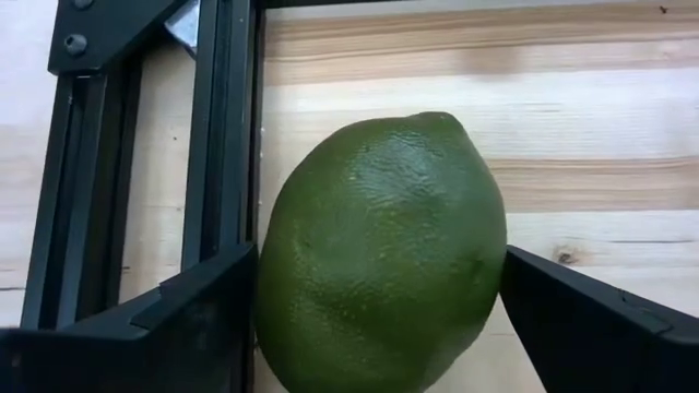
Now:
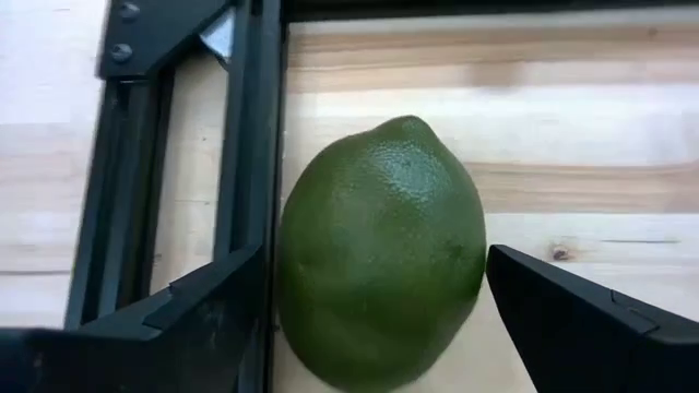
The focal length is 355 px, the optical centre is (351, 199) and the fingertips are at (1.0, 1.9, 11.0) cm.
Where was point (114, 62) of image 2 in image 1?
[67, 55]
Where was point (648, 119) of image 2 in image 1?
[659, 107]
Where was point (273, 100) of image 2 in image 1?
[247, 94]
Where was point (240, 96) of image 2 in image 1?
[210, 90]
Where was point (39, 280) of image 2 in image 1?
out of view
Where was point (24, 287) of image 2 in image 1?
out of view
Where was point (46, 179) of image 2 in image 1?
out of view
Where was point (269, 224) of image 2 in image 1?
[243, 232]
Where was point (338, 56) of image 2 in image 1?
[319, 43]
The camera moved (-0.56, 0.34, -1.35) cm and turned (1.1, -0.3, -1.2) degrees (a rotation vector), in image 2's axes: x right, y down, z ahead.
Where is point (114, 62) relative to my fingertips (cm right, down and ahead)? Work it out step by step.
In image 1: (67, 55)
Lens distortion: small
Without the rotation = (67, 55) rotated by (-1.1, 0.3, 1.2) degrees = (75, 58)
Parallax in x = 75 − 114 = -39 px
Pixels from centre = 75 − 351 = -276 px
Depth = (focal length × move right − pixels from centre × move ahead) ÷ parallax = (355 × (-0.56) − (-276) × (-1.35)) ÷ (-39) = (-198.8 − 372.6) ÷ (-39) = -571.4 ÷ (-39) = 14.7 cm
Right of the camera ≈ -10.0 cm
Down from the camera ≈ -5.7 cm
From the fingertips = (right, down, depth) − fingertips = (-10.0, -5.7, 14.7) − (1.0, 1.9, 11.0) = (-11.0, -7.6, 3.7) cm
Between the fingers? no
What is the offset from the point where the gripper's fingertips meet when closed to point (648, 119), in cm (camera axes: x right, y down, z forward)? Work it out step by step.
In image 1: (659, 107)
Lens distortion: small
Without the rotation = (659, 107) rotated by (-1.1, 0.3, 1.2) degrees = (663, 120)
Parallax in x = 663 − 648 = 15 px
Pixels from centre = 663 − 351 = 312 px
Depth = (focal length × move right − pixels from centre × move ahead) ÷ parallax = (355 × (-0.56) − 312 × (-1.35)) ÷ 15 = (-198.8 − (-421.2)) ÷ 15 = 222.4 ÷ 15 = 14.8 cm
Right of the camera ≈ 12.6 cm
Down from the camera ≈ -3.4 cm
From the fingertips = (right, down, depth) − fingertips = (12.6, -3.4, 14.8) − (1.0, 1.9, 11.0) = (11.6, -5.3, 3.8) cm
Between the fingers? no
